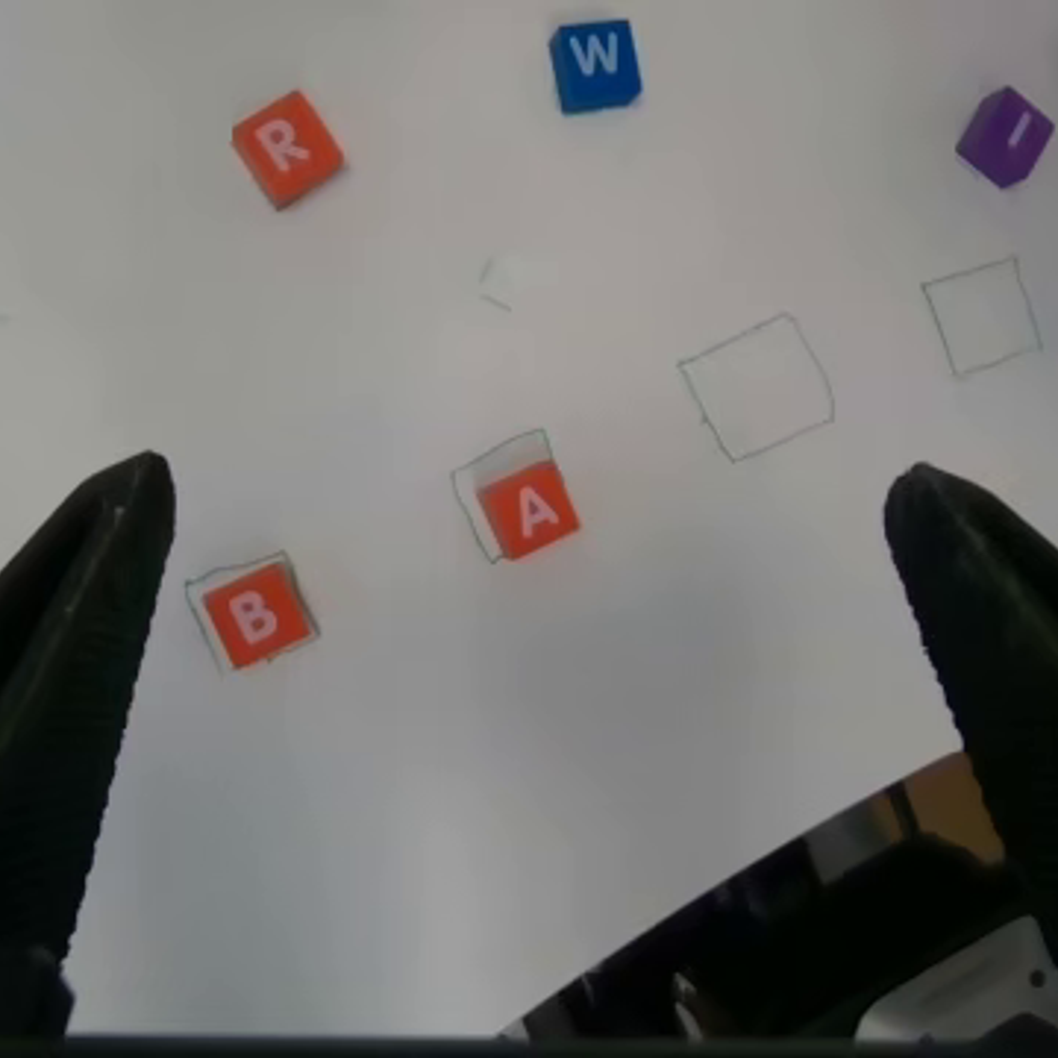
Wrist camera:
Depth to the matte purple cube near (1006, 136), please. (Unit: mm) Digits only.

408

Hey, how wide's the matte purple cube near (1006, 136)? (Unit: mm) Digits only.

34

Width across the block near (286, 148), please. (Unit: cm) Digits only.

3.2

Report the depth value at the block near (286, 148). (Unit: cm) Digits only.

34.4

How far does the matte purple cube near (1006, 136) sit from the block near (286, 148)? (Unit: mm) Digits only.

310

